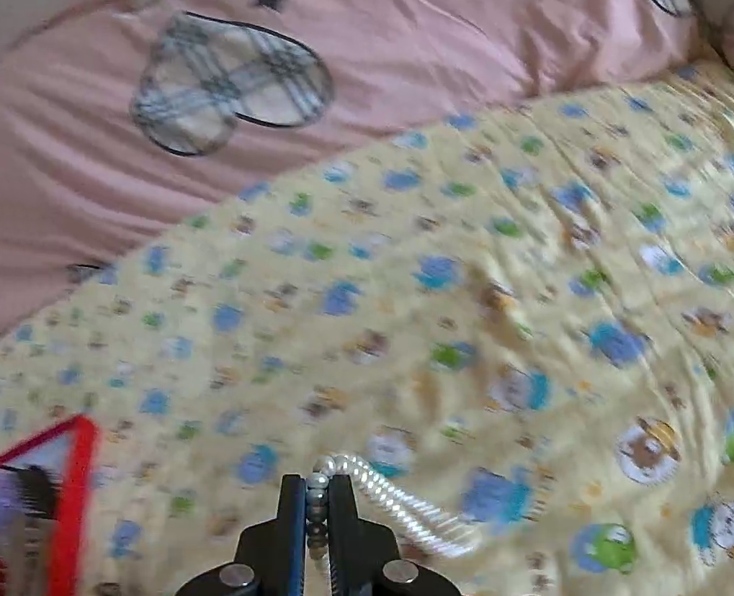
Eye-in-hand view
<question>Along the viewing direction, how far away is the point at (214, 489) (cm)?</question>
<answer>26.2</answer>
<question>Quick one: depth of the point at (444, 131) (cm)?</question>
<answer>43.1</answer>
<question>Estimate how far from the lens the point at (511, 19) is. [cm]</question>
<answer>40.3</answer>
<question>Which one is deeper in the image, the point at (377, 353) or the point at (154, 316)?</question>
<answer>point at (154, 316)</answer>
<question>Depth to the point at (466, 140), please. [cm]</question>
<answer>41.1</answer>
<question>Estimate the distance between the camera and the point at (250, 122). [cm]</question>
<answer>43.5</answer>
